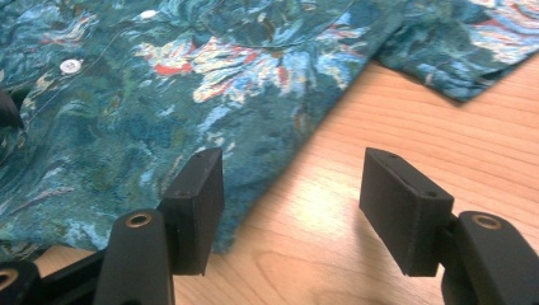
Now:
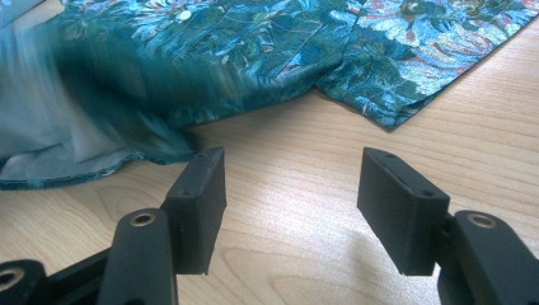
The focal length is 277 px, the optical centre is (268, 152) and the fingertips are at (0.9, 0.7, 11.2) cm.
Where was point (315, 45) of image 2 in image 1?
[367, 4]
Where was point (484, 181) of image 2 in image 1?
out of view
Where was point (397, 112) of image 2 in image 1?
[472, 81]
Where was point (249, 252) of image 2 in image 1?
[288, 258]
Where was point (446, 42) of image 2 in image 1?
[528, 3]
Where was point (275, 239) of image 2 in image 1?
[320, 246]
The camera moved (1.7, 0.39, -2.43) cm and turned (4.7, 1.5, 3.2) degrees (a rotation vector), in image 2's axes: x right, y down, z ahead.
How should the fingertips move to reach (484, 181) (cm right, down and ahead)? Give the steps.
Same point in image 1: out of view, so can't triangulate
Depth ≈ 13.1 cm
Right of the camera = (x − centre x) × depth ÷ focal length = (484 − 268) × 13.1 ÷ 277 = 10.2 cm
Down from the camera = (y − centre y) × depth ÷ focal length = (181 − 152) × 13.1 ÷ 277 = 1.4 cm
Offset = (right, down, depth) − fingertips = (10.2, 1.4, 13.1) − (0.9, 0.7, 11.2) = (9.3, 0.7, 1.9) cm
Is that point where the fingertips would close? no
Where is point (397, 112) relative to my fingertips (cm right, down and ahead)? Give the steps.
Same point in image 1: (472, 81)
Lens distortion: small
With the camera's turn undone = (472, 81) rotated by (-4.7, -1.5, -3.2) degrees = (454, 95)
Parallax in x = 454 − 397 = 57 px
Pixels from centre = 454 − 268 = 186 px
Depth = (focal length × move right − pixels from centre × move ahead) ÷ parallax = (277 × 1.7 − 186 × (-2.43)) ÷ 57 = (470.9 − (-451.98)) ÷ 57 = 922.88 ÷ 57 = 16.2 cm
Right of the camera = (x − centre x) × depth ÷ focal length = (397 − 268) × 16.2 ÷ 277 = 7.5 cm
Down from the camera = (y − centre y) × depth ÷ focal length = (112 − 152) × 16.2 ÷ 277 = -2.3 cm
Offset = (right, down, depth) − fingertips = (7.5, -2.3, 16.2) − (0.9, 0.7, 11.2) = (6.6, -3.0, 5.0) cm
Is that point where the fingertips would close? no
